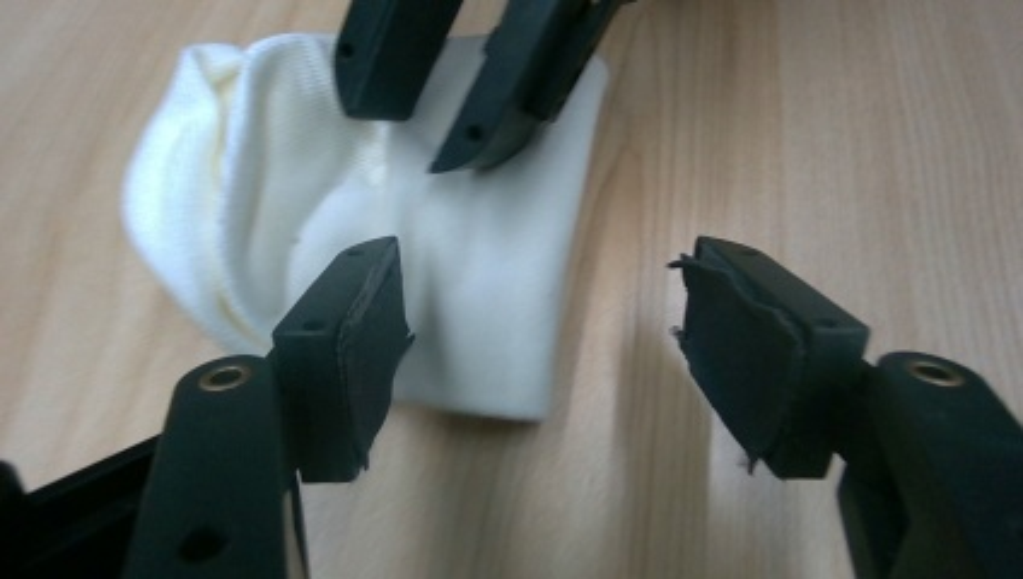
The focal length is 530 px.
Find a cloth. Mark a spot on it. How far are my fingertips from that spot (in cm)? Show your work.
Where the fingertips would meet: pixel (558, 299), depth ~ 11.2 cm
Cloth: pixel (269, 182), depth ~ 9.5 cm
Ahead = object depth - fingertip depth = 9.5 - 11.2 = -1.7 cm
Right of the fingertips ~ -5.4 cm
Down from the fingertips ~ -2.2 cm
Total distance = sqrt(ahead**2 + right**2 + down**2) = sqrt((-1.7)**2 + (-5.4)**2 + (-2.2)**2) = 6.1 cm
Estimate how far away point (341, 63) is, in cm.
9.4
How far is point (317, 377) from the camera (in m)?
0.064
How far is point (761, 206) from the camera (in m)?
0.127
